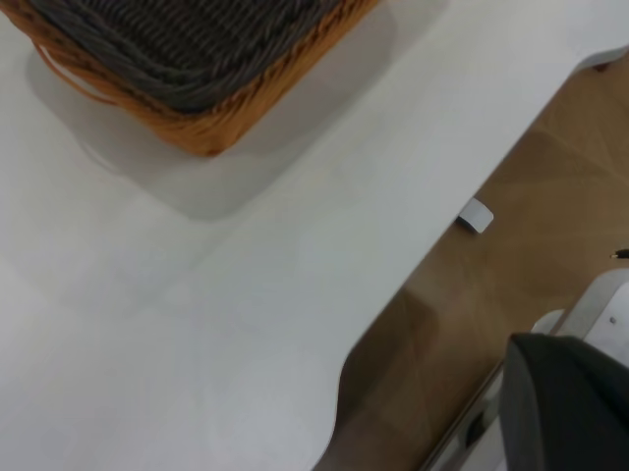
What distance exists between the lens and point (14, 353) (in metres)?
0.36

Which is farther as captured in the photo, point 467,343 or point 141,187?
point 467,343

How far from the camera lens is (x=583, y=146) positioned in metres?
1.60

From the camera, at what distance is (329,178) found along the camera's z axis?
0.43m

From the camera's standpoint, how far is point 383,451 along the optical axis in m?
1.25

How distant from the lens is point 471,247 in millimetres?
1456

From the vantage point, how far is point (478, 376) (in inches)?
52.54

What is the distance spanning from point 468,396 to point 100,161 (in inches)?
42.69

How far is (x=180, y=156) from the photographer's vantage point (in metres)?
0.43

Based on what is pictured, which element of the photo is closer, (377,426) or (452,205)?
(452,205)

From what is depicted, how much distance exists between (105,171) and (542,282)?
1.23m

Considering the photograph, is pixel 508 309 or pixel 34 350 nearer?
pixel 34 350

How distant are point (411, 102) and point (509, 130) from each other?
7.8 cm

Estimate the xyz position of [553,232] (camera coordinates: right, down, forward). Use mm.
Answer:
(573, -27, 1492)

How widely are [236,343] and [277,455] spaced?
71mm

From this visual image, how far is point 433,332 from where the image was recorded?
1363 millimetres

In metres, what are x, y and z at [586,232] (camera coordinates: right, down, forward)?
(0.655, -0.027, 1.500)
